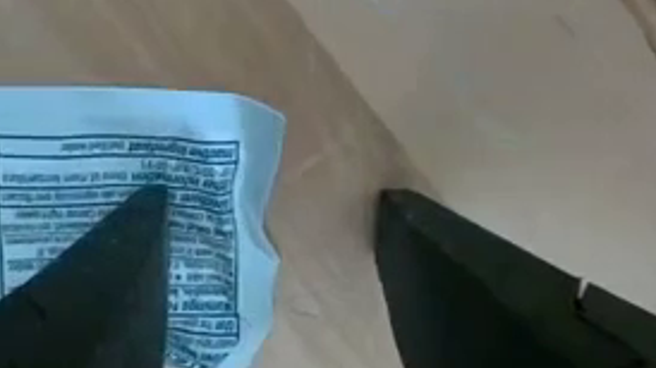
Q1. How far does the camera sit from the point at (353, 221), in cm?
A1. Roughly 10.8 cm

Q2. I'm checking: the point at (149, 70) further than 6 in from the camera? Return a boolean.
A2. False

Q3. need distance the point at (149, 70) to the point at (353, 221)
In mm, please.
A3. Roughly 34 mm

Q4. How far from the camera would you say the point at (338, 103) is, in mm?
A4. Roughly 101 mm

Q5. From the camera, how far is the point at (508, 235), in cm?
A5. Roughly 11.2 cm

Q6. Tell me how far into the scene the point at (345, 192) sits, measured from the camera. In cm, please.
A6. Roughly 10.6 cm

